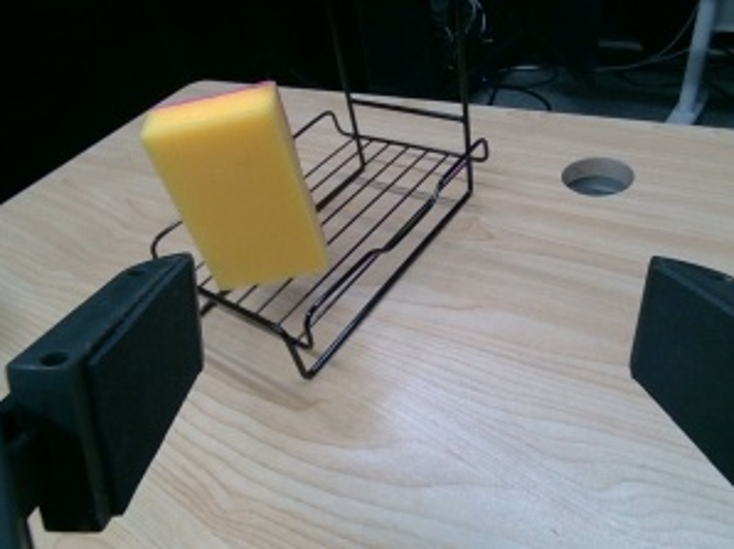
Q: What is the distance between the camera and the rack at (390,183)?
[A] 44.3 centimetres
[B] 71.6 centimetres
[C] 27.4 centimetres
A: [A] 44.3 centimetres
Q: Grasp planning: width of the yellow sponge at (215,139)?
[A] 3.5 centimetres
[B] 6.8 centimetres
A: [B] 6.8 centimetres
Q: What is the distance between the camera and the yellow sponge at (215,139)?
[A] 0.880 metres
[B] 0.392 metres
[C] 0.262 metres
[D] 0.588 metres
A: [C] 0.262 metres
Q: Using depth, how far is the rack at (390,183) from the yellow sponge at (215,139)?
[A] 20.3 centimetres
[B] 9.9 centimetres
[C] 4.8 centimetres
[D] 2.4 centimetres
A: [A] 20.3 centimetres
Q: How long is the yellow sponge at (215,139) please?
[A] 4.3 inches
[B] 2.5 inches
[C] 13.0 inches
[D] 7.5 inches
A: [A] 4.3 inches
